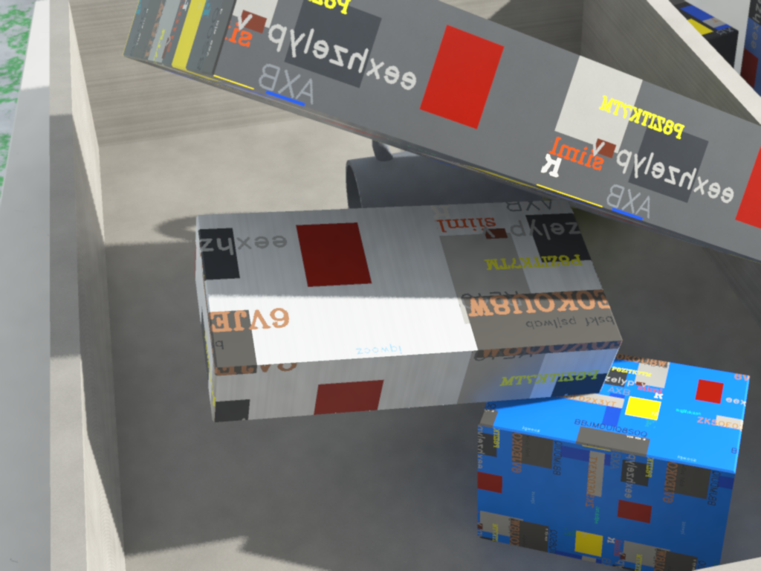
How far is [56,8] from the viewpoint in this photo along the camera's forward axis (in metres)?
0.87

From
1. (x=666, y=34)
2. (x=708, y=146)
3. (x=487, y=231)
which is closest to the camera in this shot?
(x=708, y=146)

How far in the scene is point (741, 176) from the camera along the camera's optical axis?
1.840 feet

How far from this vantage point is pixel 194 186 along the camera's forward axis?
2.956 feet

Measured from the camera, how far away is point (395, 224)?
0.60 meters

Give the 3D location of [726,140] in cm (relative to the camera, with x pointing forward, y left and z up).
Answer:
(55.4, -15.0, 6.3)

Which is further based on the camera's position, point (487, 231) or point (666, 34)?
point (666, 34)

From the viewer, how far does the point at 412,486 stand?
2.158ft

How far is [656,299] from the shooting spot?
0.77m

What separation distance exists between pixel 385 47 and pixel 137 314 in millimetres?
347

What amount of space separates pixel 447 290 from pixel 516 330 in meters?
0.04

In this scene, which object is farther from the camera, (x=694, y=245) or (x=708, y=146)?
(x=694, y=245)

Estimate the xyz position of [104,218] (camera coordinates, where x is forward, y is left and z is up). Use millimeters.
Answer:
(872, 188, 45)

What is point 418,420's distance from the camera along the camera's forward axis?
2.289ft

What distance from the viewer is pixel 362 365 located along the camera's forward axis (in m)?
0.55

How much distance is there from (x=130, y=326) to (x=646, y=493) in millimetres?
345

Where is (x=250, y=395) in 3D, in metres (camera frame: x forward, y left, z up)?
(0.546, 0.056, -0.047)

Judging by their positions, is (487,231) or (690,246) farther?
(690,246)

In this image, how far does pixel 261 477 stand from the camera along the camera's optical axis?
668 millimetres

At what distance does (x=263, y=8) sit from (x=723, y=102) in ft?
1.21

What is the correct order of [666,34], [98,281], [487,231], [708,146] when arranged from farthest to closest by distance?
[666,34] > [98,281] > [487,231] > [708,146]

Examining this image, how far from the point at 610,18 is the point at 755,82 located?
4.60 inches

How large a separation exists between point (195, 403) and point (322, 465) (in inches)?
3.56
